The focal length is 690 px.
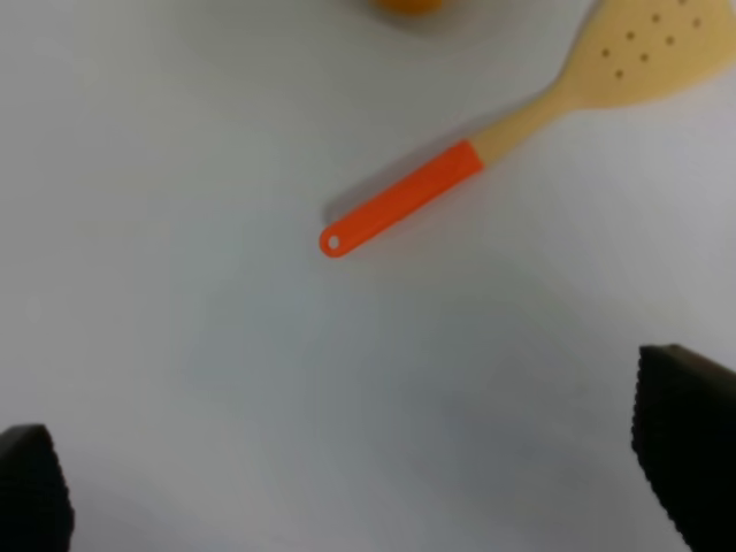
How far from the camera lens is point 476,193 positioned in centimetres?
26.9

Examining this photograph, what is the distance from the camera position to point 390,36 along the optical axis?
284 millimetres

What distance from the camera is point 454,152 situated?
0.269m

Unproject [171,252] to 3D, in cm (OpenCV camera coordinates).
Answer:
(-9.0, -1.3, 32.3)

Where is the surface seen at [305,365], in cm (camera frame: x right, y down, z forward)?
(-2.6, 3.7, 30.0)

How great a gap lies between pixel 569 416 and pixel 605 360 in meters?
0.025

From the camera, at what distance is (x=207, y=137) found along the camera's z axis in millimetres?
312

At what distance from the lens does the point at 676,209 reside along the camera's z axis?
24.7 cm

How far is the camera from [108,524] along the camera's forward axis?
344 millimetres

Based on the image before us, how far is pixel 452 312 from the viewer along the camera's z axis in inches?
10.88

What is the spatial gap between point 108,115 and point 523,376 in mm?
224

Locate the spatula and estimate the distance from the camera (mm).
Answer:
(519,125), 263 mm

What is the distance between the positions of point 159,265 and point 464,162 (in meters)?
0.151

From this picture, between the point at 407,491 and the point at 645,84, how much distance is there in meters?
0.181

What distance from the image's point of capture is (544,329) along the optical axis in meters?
0.266
